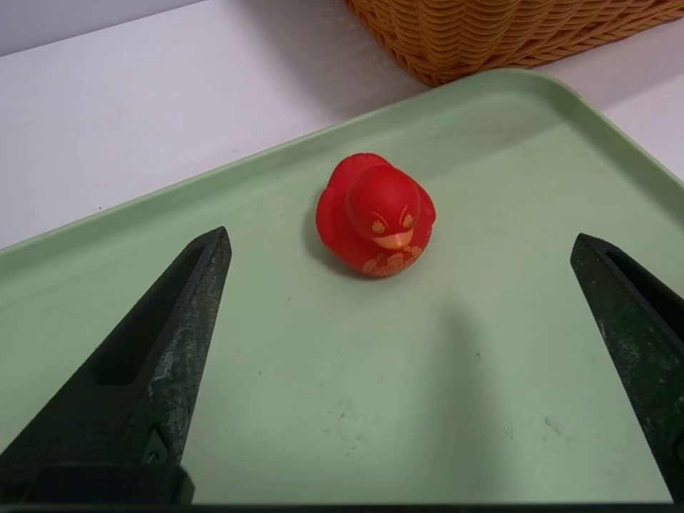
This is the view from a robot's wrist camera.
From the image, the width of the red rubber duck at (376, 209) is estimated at 0.045 m.
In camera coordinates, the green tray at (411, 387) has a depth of 0.161 m.
